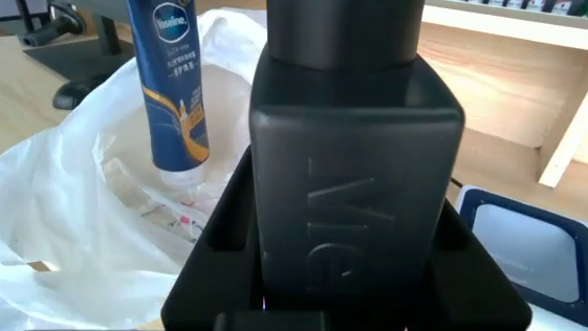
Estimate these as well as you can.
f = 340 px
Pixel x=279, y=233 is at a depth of 6.5 centimeters.
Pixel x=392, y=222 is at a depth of 6.3 centimeters.
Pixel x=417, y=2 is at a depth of 6.0 centimeters.
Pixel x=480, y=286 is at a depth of 7.0 centimeters.
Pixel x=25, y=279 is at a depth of 19.6 centimeters.
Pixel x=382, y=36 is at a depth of 6.0 centimeters.
